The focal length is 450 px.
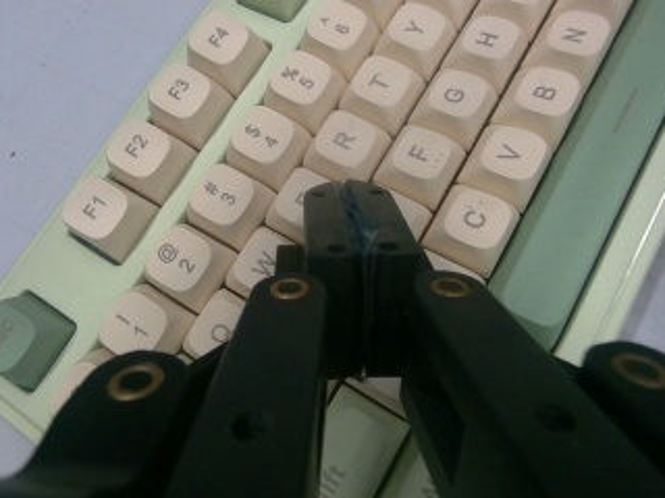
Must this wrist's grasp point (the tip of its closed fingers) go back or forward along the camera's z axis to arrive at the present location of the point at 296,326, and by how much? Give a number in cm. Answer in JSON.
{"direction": "back", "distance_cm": 4.0}

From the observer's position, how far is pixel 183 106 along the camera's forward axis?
0.389 ft

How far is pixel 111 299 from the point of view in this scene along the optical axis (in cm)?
11.5

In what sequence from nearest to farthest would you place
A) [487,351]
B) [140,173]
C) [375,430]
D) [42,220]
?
[487,351], [375,430], [140,173], [42,220]

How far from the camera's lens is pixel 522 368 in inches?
2.36

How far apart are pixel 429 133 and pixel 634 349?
66 millimetres

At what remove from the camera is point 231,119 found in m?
0.125

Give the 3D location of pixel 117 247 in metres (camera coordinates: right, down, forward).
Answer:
(-0.056, 0.000, 0.115)

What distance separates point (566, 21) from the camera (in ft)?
0.384

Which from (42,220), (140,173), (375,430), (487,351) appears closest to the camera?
(487,351)

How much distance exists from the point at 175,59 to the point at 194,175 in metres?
0.040

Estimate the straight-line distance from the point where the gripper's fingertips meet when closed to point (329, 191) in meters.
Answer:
0.010

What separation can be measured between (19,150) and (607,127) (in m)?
0.200

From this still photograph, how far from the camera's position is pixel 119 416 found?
2.18 inches

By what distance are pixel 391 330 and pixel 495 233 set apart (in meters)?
0.037

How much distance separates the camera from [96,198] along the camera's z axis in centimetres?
11.3

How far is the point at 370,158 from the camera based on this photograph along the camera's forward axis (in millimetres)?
115

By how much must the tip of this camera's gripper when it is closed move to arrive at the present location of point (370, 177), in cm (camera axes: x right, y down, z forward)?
(0.8, -1.4, 0.9)

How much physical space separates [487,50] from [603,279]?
64 mm

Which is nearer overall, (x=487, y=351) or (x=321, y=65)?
(x=487, y=351)

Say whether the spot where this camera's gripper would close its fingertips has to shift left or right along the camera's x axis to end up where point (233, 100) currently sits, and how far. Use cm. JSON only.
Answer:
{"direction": "left", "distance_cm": 3.0}

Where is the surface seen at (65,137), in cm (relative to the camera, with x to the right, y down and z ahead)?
(-10.4, -4.3, 17.2)

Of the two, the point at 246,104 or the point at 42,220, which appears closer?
the point at 246,104

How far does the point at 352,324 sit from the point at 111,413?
0.044m

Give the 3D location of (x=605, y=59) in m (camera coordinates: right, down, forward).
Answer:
(0.073, -0.051, 0.121)

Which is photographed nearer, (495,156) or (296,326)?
(296,326)

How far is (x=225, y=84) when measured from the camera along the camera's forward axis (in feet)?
0.410
